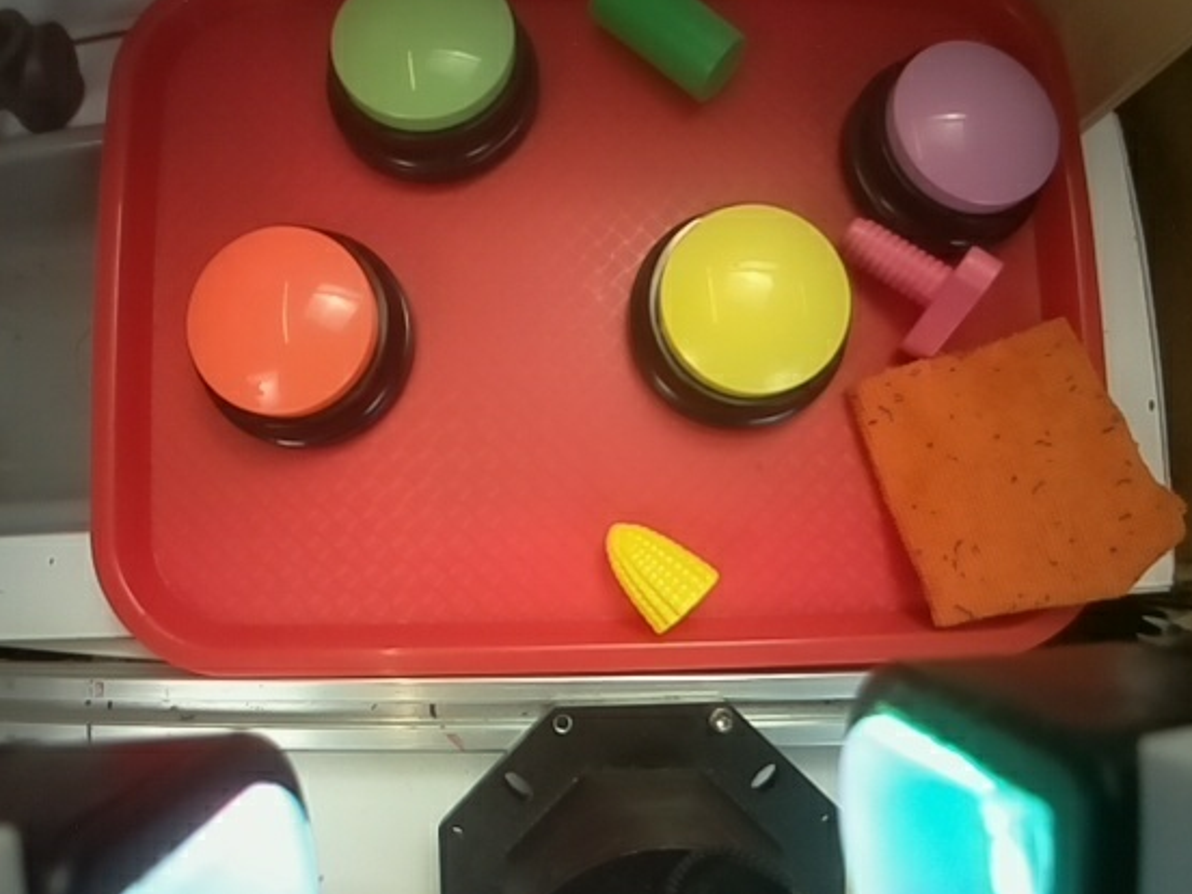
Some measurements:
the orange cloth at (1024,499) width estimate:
9.9 cm
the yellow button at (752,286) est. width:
7.0 cm
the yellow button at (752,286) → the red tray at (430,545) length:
15.6 cm
